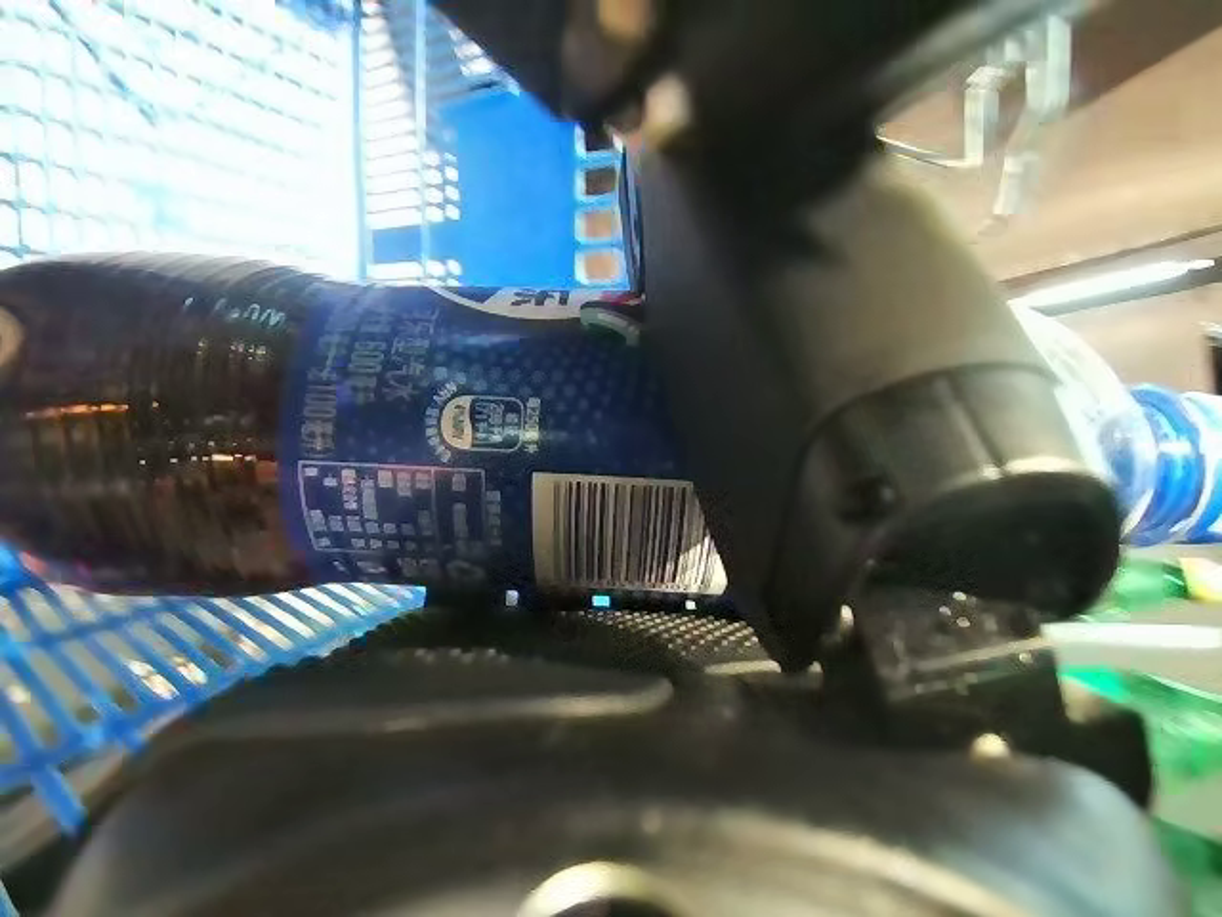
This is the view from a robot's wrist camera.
For this image, determine the depth of the bottle @ (231, 425). Roughly is fine. Reply in plain English.
Somewhere near 7 centimeters.

Guess how far the blue label @ (430, 402) is from the lens. Roughly is fine. Reply in plain English.
Estimated at 7 centimeters.

How wide does the blue label @ (430, 402) measure? Roughly is fine. Reply in plain English.
About 5 centimeters, judging by the image.

